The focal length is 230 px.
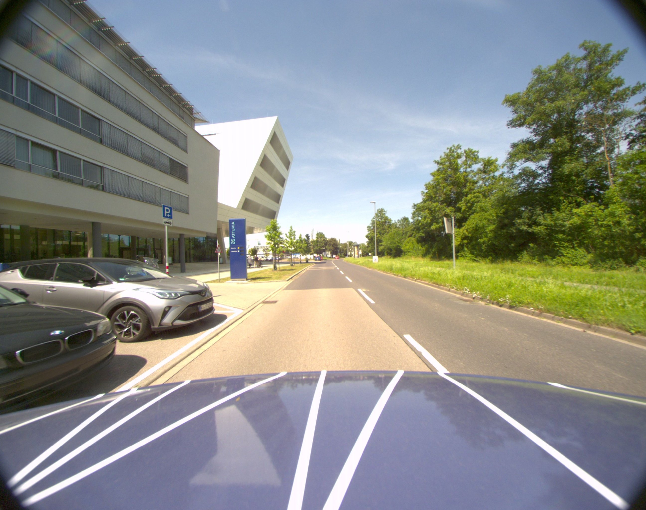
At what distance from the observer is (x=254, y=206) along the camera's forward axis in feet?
139

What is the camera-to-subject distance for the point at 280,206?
172ft

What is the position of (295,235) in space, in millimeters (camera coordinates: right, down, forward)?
(-3941, -3095, 31506)

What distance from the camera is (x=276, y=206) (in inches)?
1983

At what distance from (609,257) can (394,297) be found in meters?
16.8

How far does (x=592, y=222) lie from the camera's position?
15.3 meters

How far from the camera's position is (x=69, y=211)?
14014 millimetres

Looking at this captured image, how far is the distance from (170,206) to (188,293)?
2129cm

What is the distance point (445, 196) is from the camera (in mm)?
34885

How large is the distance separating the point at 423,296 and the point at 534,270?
453 inches

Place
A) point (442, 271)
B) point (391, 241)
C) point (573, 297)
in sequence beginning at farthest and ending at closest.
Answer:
point (391, 241) → point (442, 271) → point (573, 297)

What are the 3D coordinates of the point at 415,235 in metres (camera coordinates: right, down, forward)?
(23.08, -5.58, 57.69)

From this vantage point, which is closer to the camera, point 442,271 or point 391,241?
point 442,271

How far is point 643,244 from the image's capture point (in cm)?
1257

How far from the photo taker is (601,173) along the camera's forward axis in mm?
18407

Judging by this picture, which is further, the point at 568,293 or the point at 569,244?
the point at 569,244

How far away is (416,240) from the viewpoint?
52.0 meters

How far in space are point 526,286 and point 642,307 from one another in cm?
246

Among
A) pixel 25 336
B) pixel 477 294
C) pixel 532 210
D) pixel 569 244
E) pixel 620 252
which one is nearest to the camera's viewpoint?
pixel 25 336

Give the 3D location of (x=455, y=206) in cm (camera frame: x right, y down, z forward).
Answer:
(2034, -798, 3522)

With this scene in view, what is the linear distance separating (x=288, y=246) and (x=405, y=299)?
24553mm

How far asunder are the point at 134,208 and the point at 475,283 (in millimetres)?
23153

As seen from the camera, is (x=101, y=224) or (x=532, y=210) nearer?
(x=101, y=224)
